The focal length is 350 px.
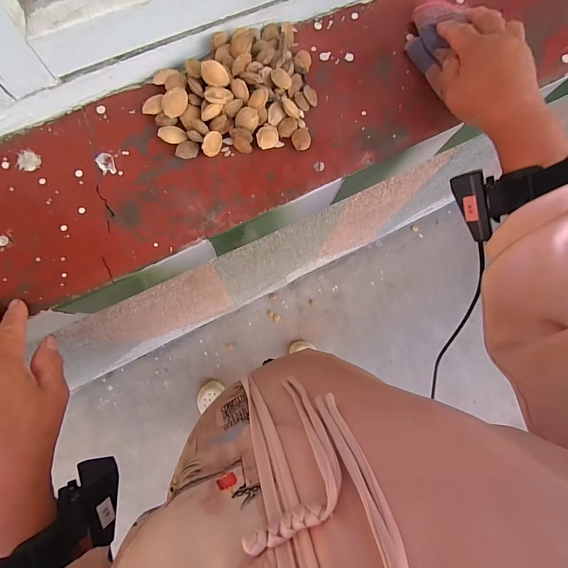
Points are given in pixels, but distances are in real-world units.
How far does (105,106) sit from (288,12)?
0.681 ft

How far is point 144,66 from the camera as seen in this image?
334 mm

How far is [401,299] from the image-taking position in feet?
4.312

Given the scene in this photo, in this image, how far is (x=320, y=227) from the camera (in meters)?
0.750

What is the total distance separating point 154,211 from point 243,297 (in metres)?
0.789

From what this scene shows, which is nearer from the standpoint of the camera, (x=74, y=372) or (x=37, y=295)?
(x=37, y=295)

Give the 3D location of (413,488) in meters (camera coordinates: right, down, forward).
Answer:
(0.067, 0.105, 0.178)

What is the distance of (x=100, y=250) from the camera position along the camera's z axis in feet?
1.053

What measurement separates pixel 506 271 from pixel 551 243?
4.3cm

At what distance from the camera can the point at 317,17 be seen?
0.375m

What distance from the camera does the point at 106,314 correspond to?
0.604m

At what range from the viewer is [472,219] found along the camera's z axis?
0.345 metres

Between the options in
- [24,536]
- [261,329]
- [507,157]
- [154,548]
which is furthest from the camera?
[261,329]

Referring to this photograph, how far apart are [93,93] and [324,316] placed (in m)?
1.055

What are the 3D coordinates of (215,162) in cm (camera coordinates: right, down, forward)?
(-6.8, -12.0, 34.1)

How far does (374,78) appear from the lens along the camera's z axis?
37.1 cm

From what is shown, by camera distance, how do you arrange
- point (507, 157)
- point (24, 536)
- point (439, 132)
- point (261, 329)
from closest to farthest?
point (24, 536) → point (507, 157) → point (439, 132) → point (261, 329)

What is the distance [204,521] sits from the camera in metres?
0.187

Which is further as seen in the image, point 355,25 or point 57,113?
point 355,25

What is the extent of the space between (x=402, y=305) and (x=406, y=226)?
0.998ft

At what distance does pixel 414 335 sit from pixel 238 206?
3.737 ft

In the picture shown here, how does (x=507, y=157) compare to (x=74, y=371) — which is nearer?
(x=507, y=157)

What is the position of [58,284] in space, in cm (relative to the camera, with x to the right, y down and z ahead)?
(-20.6, 0.1, 31.5)
